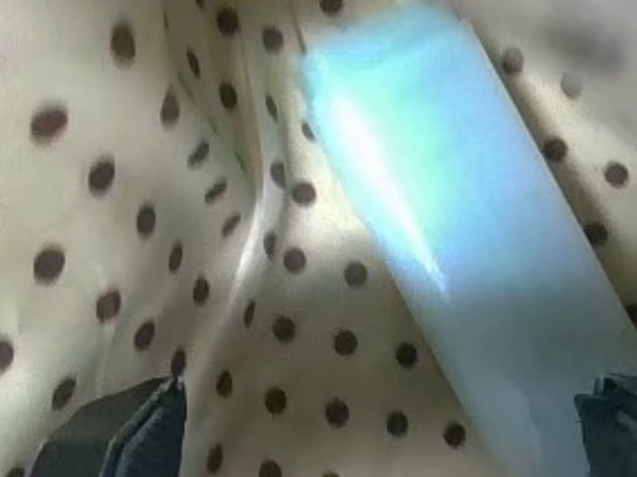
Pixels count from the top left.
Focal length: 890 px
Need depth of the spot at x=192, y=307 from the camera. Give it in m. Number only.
0.128
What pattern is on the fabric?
Dots
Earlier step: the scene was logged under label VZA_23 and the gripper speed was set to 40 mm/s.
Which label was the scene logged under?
The scene was logged under label VZA_23.
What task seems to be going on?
The gripper seems to be reaching for a shiny pale-blue object lying on fabric.
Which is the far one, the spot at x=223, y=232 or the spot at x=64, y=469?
spot at x=223, y=232
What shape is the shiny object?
It is a long, flat-looking rectangle.
